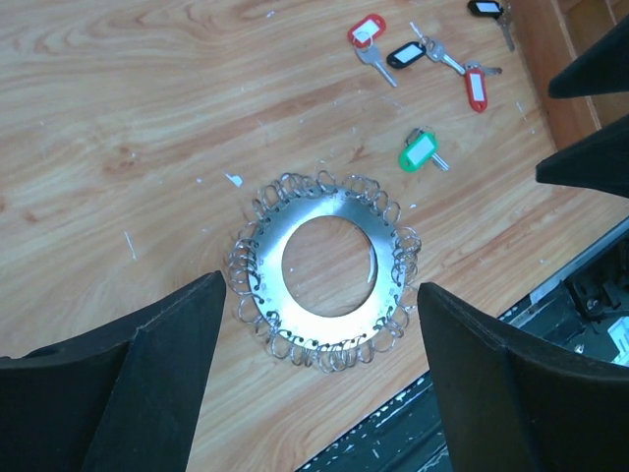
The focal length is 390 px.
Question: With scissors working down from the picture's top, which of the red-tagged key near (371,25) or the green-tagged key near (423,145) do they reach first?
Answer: The red-tagged key.

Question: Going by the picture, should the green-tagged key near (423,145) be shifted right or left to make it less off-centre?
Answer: Left.

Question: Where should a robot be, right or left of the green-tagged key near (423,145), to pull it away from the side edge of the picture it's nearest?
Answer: Left.

